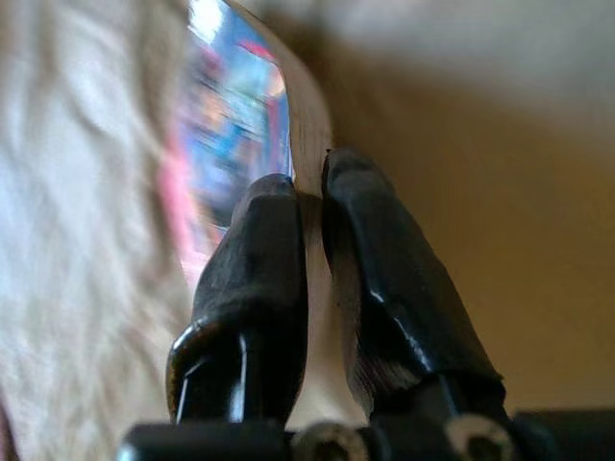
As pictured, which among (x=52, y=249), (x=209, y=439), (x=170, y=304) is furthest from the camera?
(x=52, y=249)

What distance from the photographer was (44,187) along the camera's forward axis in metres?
0.482

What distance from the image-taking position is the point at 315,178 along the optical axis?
0.087m

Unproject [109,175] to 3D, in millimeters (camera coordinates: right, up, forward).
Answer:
(-178, 48, 345)

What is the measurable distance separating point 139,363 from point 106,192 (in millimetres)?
157

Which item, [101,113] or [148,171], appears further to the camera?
[101,113]

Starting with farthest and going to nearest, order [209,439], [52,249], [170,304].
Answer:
[52,249] → [170,304] → [209,439]

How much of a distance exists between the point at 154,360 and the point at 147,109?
19.1 cm

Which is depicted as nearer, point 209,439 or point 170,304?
point 209,439

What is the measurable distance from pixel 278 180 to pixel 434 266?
0.124ft

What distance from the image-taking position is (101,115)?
0.360 m

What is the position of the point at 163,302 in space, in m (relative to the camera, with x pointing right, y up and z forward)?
(-0.103, -0.055, 0.279)

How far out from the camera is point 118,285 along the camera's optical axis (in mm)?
327

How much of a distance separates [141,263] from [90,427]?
0.674ft

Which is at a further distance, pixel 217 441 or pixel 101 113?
pixel 101 113

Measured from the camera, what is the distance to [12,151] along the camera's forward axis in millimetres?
535

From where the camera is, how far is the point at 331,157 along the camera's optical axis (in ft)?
0.287

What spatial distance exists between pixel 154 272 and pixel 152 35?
0.604 feet

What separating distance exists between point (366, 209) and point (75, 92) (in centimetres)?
44.9

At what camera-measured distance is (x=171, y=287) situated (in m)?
0.278

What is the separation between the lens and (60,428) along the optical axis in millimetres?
434

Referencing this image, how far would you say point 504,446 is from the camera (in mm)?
55

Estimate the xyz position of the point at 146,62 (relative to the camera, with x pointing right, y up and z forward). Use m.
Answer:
(-0.124, 0.130, 0.298)
